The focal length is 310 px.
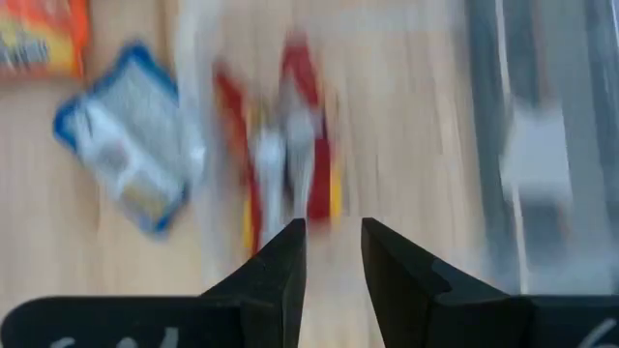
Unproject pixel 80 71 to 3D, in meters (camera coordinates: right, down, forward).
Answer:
(-0.214, -0.099, 0.295)

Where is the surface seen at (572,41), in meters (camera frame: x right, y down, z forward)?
(0.288, -0.146, 0.337)

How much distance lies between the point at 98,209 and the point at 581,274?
508mm

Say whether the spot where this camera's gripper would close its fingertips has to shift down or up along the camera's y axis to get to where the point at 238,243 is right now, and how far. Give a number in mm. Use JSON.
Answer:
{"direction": "down", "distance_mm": 50}

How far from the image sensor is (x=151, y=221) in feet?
0.989

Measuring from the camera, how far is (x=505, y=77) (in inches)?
13.07

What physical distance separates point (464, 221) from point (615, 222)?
0.165 metres

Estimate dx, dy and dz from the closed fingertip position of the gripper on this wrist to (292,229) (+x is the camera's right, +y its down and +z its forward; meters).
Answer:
(-0.015, -0.003, -0.016)

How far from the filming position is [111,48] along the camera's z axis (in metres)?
0.311

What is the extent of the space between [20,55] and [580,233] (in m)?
0.576

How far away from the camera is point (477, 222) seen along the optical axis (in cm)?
33.0

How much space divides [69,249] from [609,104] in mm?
585

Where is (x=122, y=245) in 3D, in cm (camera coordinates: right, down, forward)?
(-18.4, 6.9, 31.1)

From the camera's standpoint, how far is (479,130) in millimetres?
329

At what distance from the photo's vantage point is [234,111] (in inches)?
11.68

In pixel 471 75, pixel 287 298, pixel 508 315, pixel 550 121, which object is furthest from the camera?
pixel 471 75

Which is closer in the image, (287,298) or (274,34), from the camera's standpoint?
(287,298)

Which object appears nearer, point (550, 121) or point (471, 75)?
point (550, 121)

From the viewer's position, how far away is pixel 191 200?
315 mm

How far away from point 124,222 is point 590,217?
1.598ft

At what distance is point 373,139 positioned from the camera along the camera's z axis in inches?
12.75

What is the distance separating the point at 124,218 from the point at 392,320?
309 mm

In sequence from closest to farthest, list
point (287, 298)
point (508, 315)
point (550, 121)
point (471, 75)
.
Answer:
point (508, 315) < point (287, 298) < point (550, 121) < point (471, 75)

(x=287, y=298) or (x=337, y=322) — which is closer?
(x=287, y=298)

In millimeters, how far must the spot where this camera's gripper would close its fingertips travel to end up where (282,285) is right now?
50

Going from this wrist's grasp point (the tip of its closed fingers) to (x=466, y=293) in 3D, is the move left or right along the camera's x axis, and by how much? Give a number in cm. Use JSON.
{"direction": "right", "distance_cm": 1.9}

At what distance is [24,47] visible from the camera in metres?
0.275
